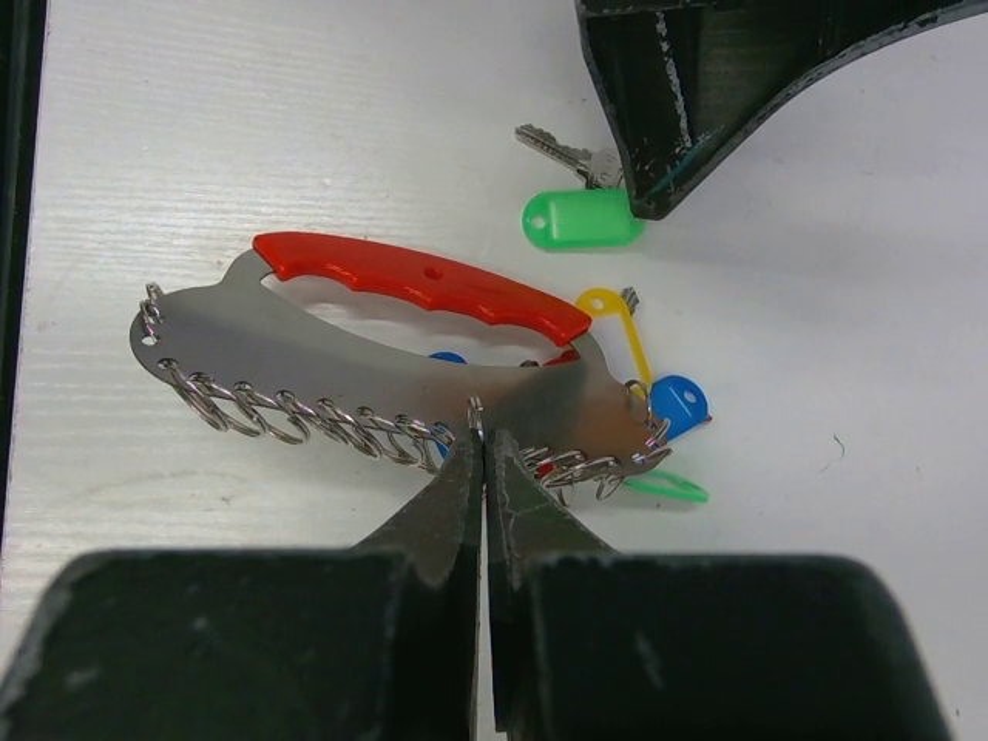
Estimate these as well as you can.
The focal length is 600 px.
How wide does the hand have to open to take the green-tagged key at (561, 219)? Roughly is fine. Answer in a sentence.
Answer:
My estimate is 0.02 m.
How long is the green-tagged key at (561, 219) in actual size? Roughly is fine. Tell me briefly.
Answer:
Roughly 0.04 m at its longest.
